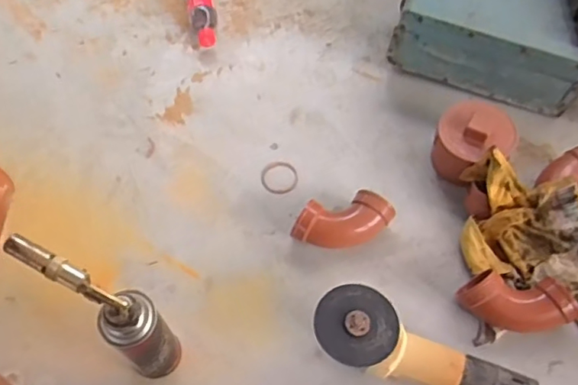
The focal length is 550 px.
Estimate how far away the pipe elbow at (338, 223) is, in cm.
81.4
